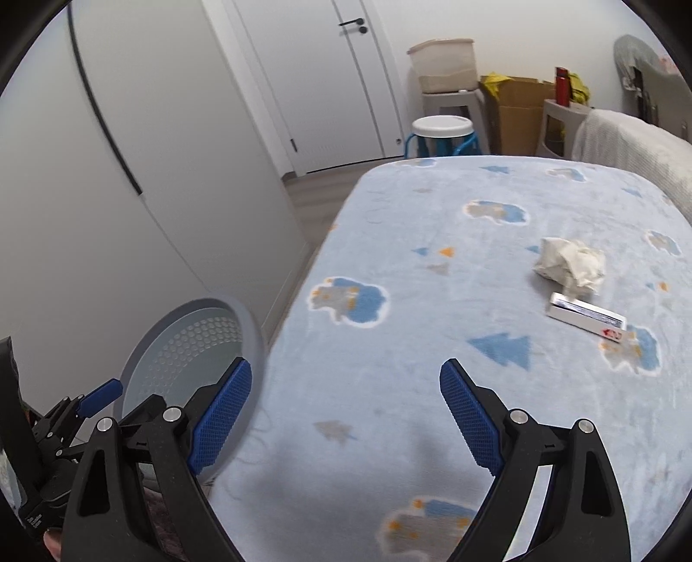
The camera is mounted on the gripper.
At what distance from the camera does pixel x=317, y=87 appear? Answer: The photo places pixel x=317, y=87 at a depth of 135.6 centimetres.
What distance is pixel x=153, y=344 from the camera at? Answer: The distance between the lens and pixel x=153, y=344 is 32.4 centimetres.
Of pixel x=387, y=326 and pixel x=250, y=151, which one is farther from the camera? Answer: When pixel x=250, y=151 and pixel x=387, y=326 are compared by camera distance, the farther is pixel x=250, y=151.
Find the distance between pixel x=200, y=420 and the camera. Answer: Relative to the camera, pixel x=200, y=420 sits at a depth of 6.7 centimetres.
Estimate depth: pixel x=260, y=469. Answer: The scene depth at pixel x=260, y=469 is 16.8 centimetres.
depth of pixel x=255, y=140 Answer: The camera is separated from pixel x=255, y=140 by 77.9 centimetres.
